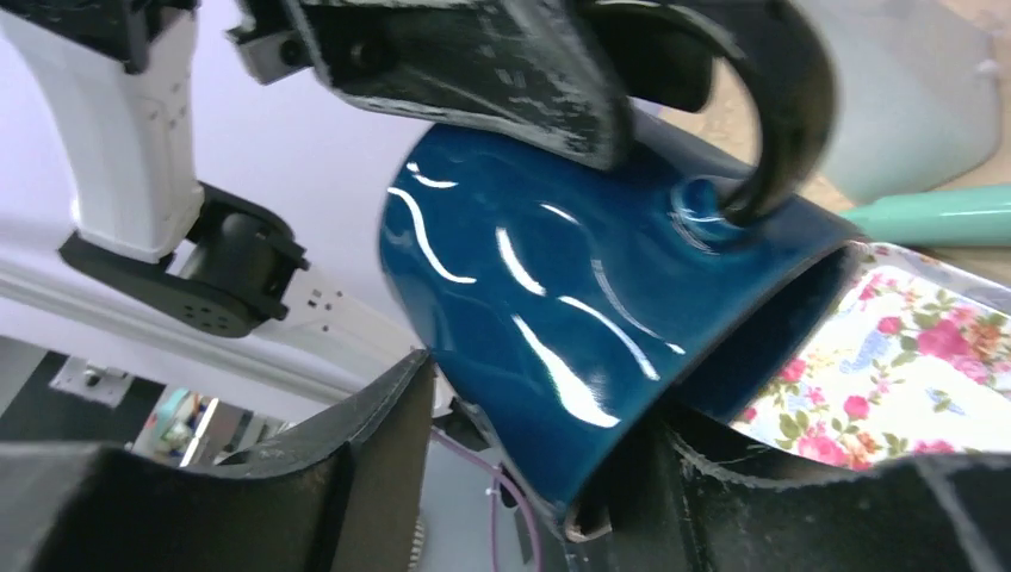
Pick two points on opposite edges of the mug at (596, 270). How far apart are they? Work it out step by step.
Actual span ~ 8.6 cm
Edges: (449, 381), (834, 92)
Apparent span = sqrt((834 - 449)**2 + (381 - 92)**2) = 481 px
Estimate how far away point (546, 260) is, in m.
0.092
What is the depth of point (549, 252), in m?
0.092
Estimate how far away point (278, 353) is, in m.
0.788
